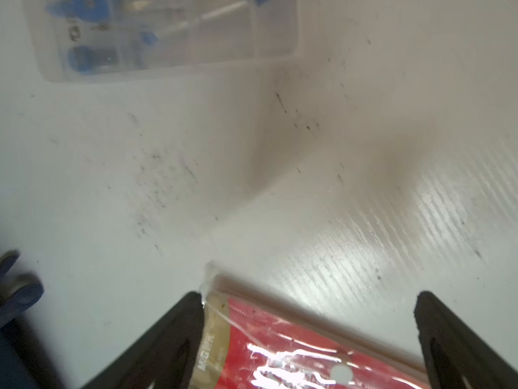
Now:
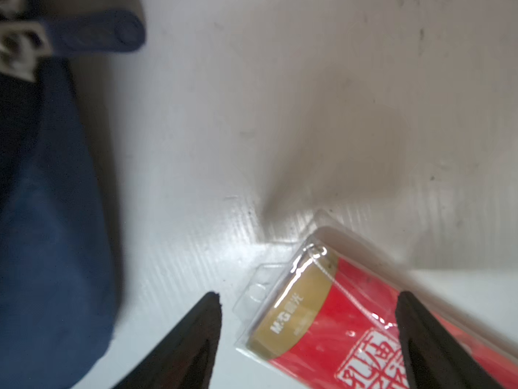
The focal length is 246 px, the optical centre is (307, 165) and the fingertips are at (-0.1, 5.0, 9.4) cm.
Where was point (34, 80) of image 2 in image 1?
out of view
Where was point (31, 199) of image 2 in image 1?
out of view
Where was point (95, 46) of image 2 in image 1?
[7, 320]
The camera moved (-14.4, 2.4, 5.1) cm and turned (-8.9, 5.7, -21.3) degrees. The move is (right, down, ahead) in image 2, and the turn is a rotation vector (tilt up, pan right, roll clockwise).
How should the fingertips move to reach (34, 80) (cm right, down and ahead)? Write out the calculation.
In image 1: out of view, so can't triangulate
Depth ≈ 7.5 cm
Right of the camera = (x − centre x) × depth ÷ focal length = (34 − 307) × 7.5 ÷ 246 = -8.3 cm
Down from the camera = (y − centre y) × depth ÷ focal length = (80 − 165) × 7.5 ÷ 246 = -2.6 cm
Offset = (right, down, depth) − fingertips = (-8.3, -2.6, 7.5) − (-0.1, 5.0, 9.4) = (-8.2, -7.6, -1.9) cm
Would the fingertips close on that exact spot? no
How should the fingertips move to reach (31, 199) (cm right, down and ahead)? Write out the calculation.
In image 1: out of view, so can't triangulate
Depth ≈ 8.0 cm
Right of the camera = (x − centre x) × depth ÷ focal length = (31 − 307) × 8.0 ÷ 246 = -9.0 cm
Down from the camera = (y − centre y) × depth ÷ focal length = (199 − 165) × 8.0 ÷ 246 = 1.1 cm
Offset = (right, down, depth) − fingertips = (-9.0, 1.1, 8.0) − (-0.1, 5.0, 9.4) = (-8.9, -3.9, -1.4) cm
Would the fingertips close on that exact spot? no
